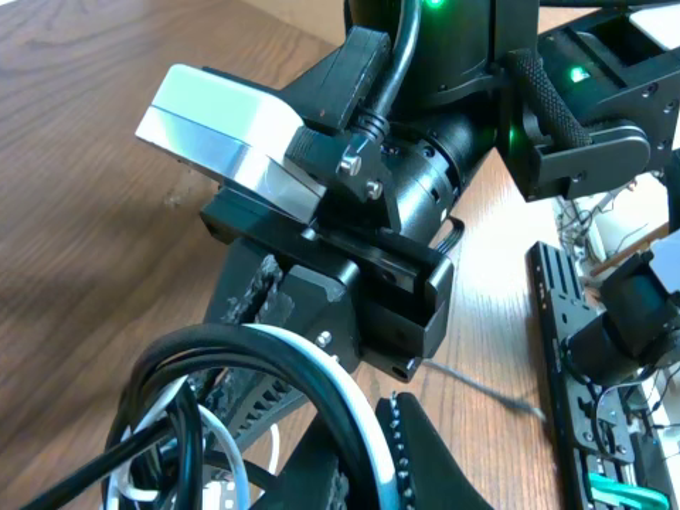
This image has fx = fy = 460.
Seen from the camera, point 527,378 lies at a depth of 474 mm.
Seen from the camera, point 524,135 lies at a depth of 195 mm.
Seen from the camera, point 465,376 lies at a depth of 448 mm.
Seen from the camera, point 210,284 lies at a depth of 416 mm.
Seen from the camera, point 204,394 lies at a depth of 160 mm.
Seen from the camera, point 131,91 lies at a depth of 558 mm.
